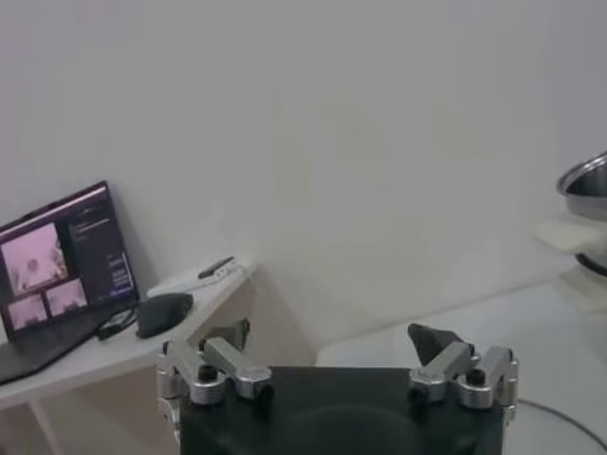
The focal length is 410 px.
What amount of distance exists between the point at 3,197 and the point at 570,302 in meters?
1.05

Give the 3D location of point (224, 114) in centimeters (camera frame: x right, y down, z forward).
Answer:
(-14.2, -20.3, 73.7)

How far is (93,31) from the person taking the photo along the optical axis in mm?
759

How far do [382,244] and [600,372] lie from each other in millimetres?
368

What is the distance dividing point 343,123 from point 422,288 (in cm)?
32.6

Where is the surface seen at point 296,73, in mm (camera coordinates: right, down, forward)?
(-12, -262, 694)

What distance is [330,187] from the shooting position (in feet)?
2.38

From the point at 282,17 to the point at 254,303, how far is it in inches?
20.51

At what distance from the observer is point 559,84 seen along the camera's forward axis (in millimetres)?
610

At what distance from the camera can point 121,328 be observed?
2.017ft

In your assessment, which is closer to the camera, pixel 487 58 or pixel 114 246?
pixel 487 58

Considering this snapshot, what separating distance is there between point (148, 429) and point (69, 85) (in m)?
0.76

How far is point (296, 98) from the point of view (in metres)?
0.70

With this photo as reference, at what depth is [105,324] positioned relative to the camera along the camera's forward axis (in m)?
0.68

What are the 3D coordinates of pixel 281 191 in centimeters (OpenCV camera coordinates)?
(-4.0, -6.6, 74.6)

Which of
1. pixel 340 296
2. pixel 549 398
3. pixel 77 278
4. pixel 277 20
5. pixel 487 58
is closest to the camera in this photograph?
pixel 549 398

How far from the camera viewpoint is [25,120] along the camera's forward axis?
2.737ft

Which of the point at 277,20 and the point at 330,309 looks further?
the point at 330,309

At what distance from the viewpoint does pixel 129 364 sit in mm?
476

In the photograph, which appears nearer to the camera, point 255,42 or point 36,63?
point 255,42

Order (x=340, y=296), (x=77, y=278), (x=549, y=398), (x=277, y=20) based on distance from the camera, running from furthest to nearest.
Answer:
(x=77, y=278) → (x=340, y=296) → (x=277, y=20) → (x=549, y=398)

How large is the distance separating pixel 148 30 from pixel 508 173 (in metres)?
0.67

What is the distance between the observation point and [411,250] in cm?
71.8
